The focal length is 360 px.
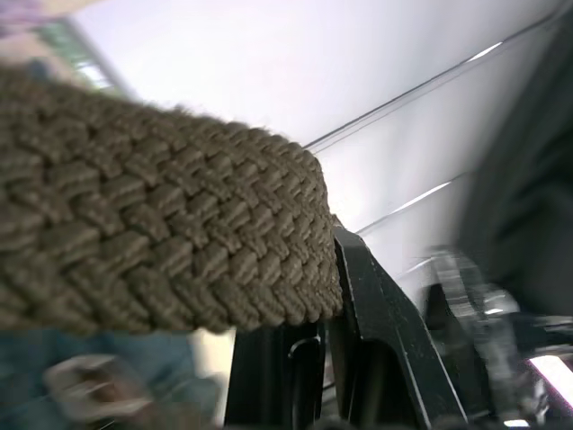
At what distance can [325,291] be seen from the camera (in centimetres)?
6.4

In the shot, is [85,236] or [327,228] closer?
[85,236]

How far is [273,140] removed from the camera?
0.066 meters

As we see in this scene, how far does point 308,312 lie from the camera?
0.060 meters

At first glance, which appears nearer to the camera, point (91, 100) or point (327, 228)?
point (91, 100)

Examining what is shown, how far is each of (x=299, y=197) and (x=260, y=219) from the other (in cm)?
1.0

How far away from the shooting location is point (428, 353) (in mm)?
62

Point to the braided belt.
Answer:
(161, 261)

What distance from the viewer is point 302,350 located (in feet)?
0.215

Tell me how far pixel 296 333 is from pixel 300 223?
0.066ft

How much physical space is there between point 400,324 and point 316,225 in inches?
0.94

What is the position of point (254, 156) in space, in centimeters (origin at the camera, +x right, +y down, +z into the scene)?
(-0.6, -1.0, 6.2)

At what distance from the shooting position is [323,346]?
0.068 m

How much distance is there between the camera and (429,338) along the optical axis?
65 mm

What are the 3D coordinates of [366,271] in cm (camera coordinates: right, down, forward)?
(1.6, 1.1, 7.3)

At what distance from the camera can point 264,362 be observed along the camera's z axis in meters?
0.063

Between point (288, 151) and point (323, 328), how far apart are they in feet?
0.113
